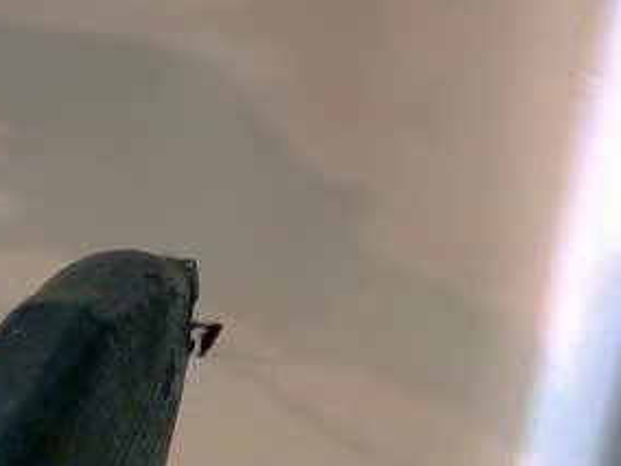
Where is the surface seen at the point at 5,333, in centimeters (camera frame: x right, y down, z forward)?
(-2.5, 0.8, 7.8)

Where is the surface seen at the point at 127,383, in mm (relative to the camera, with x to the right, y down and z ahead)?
(-16, 13, 82)

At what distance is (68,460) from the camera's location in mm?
71

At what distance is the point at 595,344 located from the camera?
2.252 ft

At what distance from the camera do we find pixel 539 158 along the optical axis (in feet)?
1.947

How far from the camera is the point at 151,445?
0.091 metres

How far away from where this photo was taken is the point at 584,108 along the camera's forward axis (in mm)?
577

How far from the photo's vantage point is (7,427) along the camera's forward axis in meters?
0.067

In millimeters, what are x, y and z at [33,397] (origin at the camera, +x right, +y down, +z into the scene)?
(-20, 12, 70)

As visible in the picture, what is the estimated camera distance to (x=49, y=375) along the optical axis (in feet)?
0.237

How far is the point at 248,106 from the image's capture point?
17.74 inches

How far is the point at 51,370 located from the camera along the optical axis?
0.073 metres
